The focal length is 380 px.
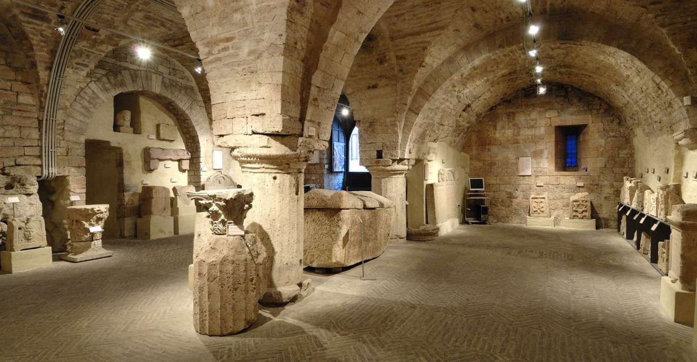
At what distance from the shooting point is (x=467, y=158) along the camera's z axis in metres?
12.4

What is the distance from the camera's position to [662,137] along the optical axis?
774 cm

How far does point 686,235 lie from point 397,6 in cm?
529

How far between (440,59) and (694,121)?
4354 millimetres

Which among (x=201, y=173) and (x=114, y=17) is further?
(x=201, y=173)

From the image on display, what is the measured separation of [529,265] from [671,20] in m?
4.39

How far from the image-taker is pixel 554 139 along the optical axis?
36.8 ft

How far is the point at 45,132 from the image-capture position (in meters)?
6.94

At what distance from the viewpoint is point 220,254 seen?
348cm

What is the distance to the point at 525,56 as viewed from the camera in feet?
26.9

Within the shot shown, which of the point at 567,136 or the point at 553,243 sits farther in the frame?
the point at 567,136

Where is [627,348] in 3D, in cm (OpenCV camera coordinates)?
(241, 145, 329)

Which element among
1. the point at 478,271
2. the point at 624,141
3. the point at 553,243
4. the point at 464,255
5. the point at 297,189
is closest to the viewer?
the point at 297,189

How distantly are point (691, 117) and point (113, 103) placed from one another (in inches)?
469

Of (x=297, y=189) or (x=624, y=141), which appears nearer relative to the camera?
(x=297, y=189)

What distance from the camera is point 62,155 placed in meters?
7.46

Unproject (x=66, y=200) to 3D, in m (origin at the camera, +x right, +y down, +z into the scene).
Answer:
(-5.64, 0.39, 7.61)

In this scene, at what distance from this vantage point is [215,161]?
35.7ft

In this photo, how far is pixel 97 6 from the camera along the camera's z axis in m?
6.53

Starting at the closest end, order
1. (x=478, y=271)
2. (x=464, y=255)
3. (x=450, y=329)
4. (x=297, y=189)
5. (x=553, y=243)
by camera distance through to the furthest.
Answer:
(x=450, y=329) → (x=297, y=189) → (x=478, y=271) → (x=464, y=255) → (x=553, y=243)

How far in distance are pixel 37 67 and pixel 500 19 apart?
8.38m

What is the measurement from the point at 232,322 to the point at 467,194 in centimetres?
980

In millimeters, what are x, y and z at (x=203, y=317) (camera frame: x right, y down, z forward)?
(-1321, 1238, 3465)
